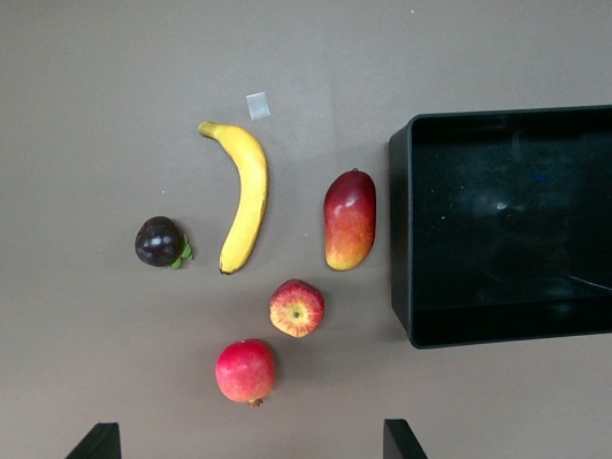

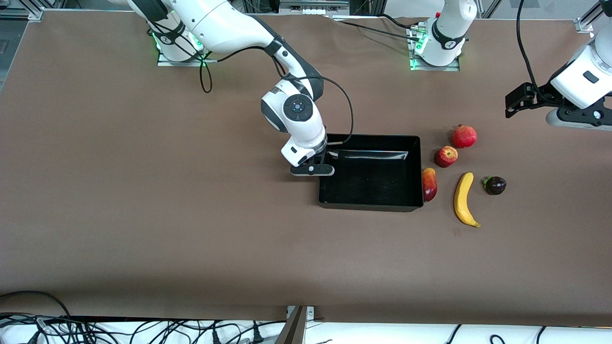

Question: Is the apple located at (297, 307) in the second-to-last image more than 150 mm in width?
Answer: no

